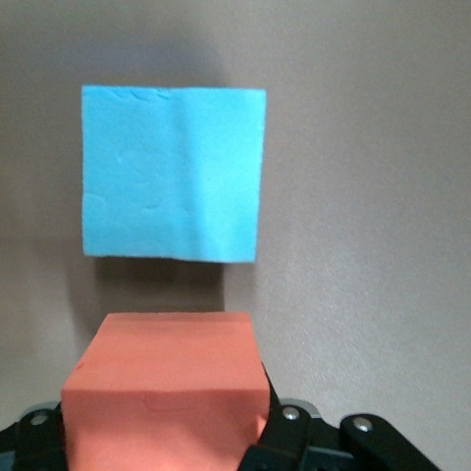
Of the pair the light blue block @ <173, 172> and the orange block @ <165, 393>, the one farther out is the light blue block.
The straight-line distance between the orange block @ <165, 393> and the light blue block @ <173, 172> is 3 in.
